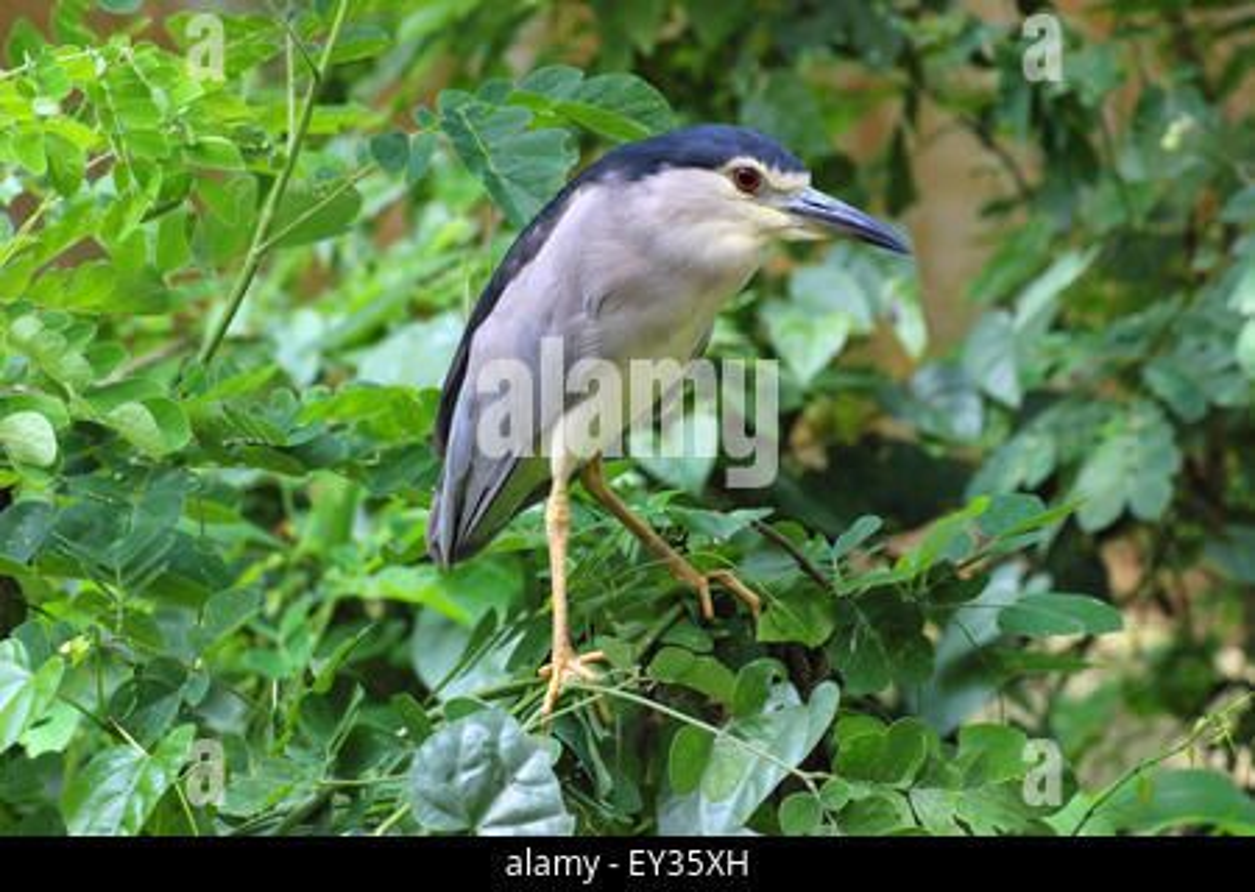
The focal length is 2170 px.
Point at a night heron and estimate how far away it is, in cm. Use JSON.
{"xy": [617, 316], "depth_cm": 122.2}
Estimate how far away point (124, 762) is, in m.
1.216
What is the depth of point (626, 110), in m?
1.366
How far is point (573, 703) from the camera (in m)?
1.223
